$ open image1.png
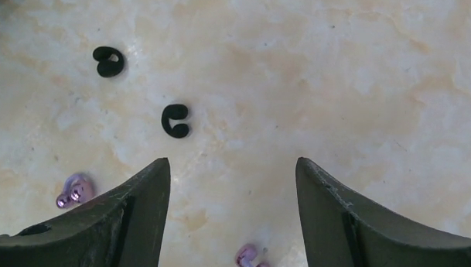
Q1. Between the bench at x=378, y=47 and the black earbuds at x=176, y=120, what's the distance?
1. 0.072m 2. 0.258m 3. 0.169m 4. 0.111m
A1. 3

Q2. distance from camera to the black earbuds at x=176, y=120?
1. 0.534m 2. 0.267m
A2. 2

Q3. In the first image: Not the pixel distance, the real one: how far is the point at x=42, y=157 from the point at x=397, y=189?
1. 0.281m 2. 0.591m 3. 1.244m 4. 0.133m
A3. 1

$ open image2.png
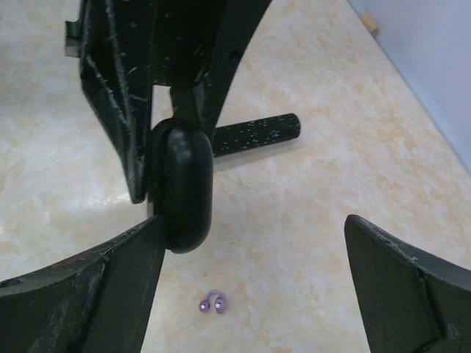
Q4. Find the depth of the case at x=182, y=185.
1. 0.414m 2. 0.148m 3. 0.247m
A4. 2

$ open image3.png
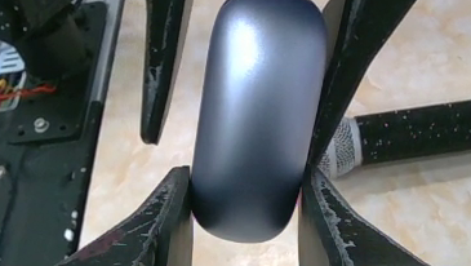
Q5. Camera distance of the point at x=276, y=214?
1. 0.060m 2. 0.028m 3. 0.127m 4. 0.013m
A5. 3

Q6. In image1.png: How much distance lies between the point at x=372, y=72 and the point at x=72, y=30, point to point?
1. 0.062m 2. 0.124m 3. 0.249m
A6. 3

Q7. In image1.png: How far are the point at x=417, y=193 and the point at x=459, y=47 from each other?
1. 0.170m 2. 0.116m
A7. 2

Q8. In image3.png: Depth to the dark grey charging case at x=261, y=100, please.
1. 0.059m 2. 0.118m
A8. 2

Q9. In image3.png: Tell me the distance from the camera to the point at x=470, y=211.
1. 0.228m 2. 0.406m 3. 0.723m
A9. 2

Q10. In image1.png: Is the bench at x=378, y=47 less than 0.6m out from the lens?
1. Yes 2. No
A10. 1

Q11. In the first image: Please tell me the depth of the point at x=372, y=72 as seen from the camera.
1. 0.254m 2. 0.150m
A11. 1

